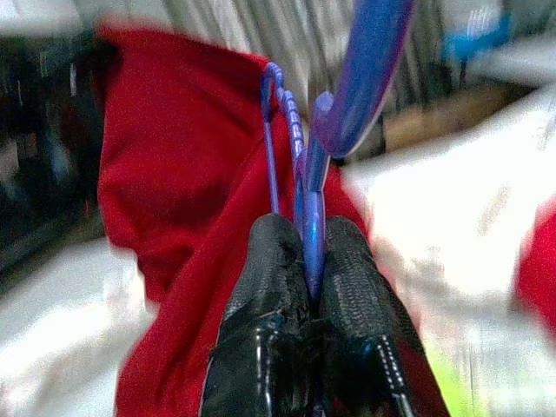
Point x=337, y=368 has a depth from the camera of 6.0 cm.
Seen from the camera, point x=455, y=287 lies at a depth of 24.6 cm.
Point x=145, y=213 is at a depth of 23.8 cm.
Measured from the camera, the farther of point x=136, y=96 and point x=327, y=265 is point x=136, y=96.
From the viewpoint of this photo, point x=18, y=399 is 41.7 cm away.
Measured from the camera, point x=299, y=284 is 6.7 cm away.
The real-world distance between point x=455, y=287 and point x=299, y=284 is approximately 22.1 cm.
